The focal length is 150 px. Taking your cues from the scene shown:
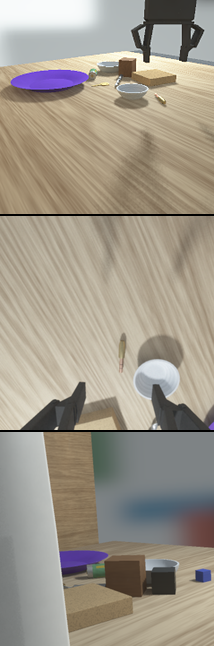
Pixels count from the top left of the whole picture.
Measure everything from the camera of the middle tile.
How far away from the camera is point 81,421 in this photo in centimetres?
27.9

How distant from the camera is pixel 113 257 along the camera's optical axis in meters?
0.223

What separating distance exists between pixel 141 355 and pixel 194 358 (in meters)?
0.095

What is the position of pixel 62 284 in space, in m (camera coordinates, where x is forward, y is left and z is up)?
(0.240, 0.071, 0.061)

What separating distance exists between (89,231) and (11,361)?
26.2cm

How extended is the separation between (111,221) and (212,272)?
0.172 m

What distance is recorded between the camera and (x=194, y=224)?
0.666 ft

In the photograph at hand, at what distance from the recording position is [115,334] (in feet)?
0.829

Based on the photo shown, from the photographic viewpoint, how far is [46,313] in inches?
9.99

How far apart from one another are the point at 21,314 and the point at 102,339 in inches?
5.60

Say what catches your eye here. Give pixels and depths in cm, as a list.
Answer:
- bowl (156, 376): 26.1 cm
- plug (121, 354): 24.8 cm

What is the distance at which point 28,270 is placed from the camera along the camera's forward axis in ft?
0.786

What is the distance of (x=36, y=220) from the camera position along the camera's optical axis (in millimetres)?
221

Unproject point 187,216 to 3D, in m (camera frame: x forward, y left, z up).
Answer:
(0.202, -0.115, 0.153)

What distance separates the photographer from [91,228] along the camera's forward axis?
217 mm
